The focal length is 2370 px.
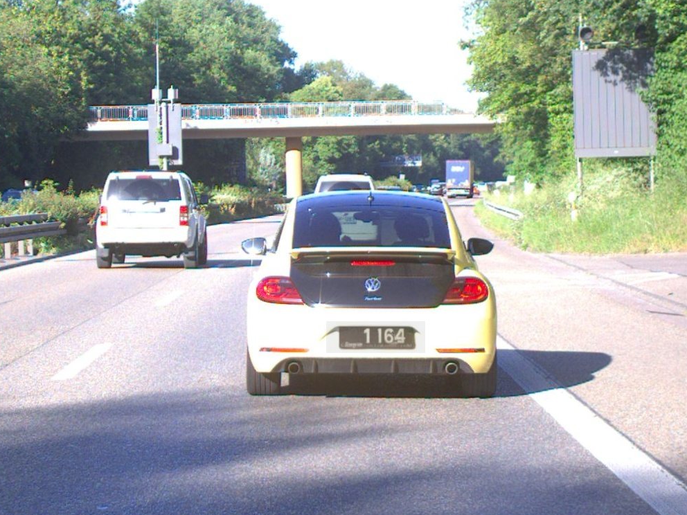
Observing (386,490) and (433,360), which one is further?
(433,360)

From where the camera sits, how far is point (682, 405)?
17.0 m

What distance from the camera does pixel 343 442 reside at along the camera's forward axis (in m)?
14.5

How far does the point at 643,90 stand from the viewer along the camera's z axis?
61.3 meters

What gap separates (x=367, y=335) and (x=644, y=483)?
3.13 metres

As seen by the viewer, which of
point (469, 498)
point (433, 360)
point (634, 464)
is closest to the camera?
point (469, 498)

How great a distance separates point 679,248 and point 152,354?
26424mm

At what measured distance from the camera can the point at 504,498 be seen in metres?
11.9

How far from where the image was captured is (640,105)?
6131 centimetres

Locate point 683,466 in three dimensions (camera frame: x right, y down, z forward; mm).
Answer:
(1904, 1168, 13445)

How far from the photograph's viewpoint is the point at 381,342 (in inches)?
603

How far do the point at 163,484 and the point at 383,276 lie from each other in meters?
3.61

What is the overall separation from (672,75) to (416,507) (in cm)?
5070

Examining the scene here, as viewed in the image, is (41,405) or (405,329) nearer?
(405,329)

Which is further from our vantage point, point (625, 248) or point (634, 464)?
point (625, 248)

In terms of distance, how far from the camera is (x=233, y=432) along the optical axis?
49.4ft

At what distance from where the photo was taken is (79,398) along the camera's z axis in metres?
17.3

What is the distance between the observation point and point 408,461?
13537mm

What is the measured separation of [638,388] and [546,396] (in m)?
1.13

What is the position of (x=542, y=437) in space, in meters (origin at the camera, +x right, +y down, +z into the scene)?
(1.24, 1.11, 14.84)

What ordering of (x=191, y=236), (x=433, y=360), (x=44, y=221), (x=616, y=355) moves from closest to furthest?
(x=433, y=360) < (x=616, y=355) < (x=191, y=236) < (x=44, y=221)

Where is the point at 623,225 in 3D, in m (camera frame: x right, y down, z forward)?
(5.78, -0.66, 49.39)

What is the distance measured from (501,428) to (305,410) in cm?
151
